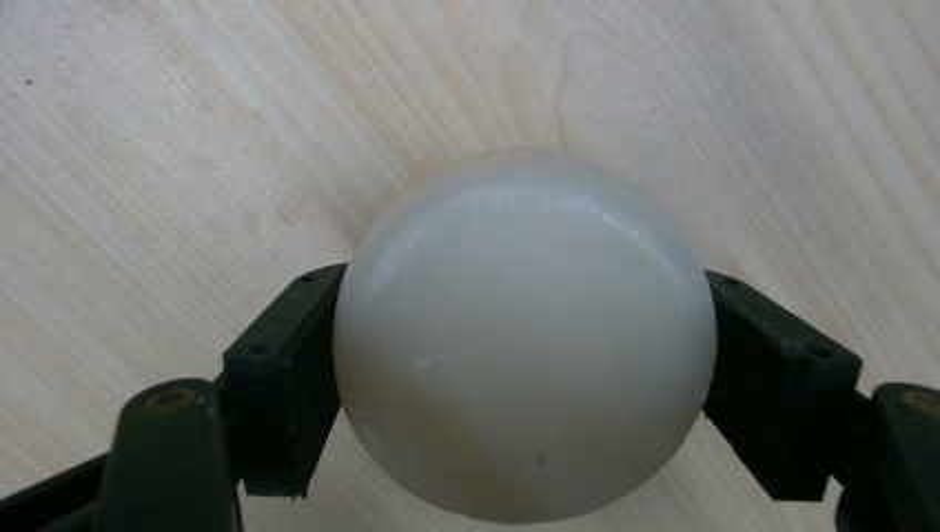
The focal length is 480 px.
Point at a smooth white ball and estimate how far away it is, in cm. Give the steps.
Pixel: (524, 335)
Edges: (335, 338), (714, 338)
Size in the image = 714 - 335 = 379 px
Physical size ≈ 6.3 cm
Depth = focal length × physical size / size in the image = 480 × 6.3 / 379 = 8.0 cm
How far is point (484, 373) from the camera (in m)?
0.076
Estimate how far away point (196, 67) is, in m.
0.112
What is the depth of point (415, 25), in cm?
11.2
